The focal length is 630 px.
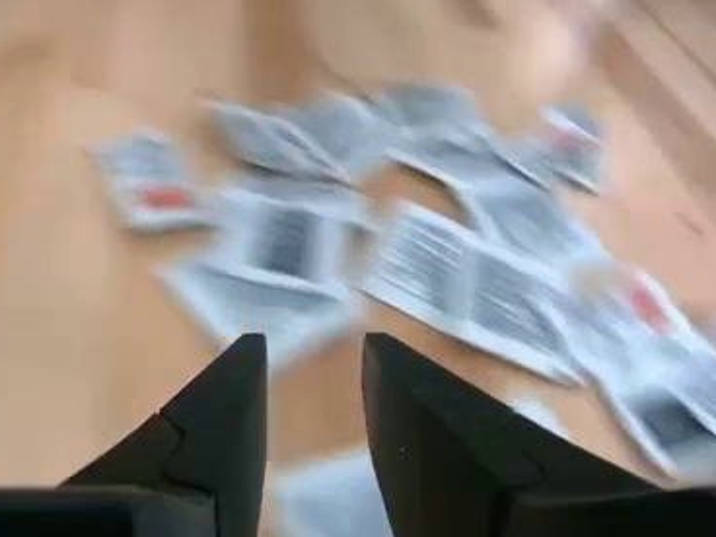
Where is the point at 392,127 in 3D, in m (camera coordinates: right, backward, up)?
(0.015, -0.300, 0.066)

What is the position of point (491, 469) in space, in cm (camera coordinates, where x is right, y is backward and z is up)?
(1.3, -6.5, -2.0)

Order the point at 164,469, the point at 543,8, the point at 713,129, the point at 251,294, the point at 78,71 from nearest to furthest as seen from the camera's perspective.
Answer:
the point at 164,469, the point at 251,294, the point at 78,71, the point at 713,129, the point at 543,8

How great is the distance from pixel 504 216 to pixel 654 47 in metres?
0.254

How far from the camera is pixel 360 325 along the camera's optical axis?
22.2cm

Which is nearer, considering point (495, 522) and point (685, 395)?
point (495, 522)

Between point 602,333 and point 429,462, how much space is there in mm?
179

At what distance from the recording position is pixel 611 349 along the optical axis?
0.236m

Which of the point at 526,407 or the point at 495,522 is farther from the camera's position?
the point at 526,407

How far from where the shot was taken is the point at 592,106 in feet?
1.216

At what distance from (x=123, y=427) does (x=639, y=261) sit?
218mm

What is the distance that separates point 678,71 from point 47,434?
421 millimetres

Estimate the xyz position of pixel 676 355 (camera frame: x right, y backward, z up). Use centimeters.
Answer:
(11.1, -24.3, -3.1)

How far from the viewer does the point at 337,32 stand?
368 mm

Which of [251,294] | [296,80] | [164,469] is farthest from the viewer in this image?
[296,80]

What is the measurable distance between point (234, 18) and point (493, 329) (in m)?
0.238

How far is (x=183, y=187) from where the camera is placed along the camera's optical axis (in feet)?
0.811

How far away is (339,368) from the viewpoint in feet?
0.681

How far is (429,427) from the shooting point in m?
0.078

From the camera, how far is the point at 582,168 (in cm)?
32.0

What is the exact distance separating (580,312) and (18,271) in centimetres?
20.0

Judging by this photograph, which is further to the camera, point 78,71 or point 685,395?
point 78,71

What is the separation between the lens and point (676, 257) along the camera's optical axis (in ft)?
0.953
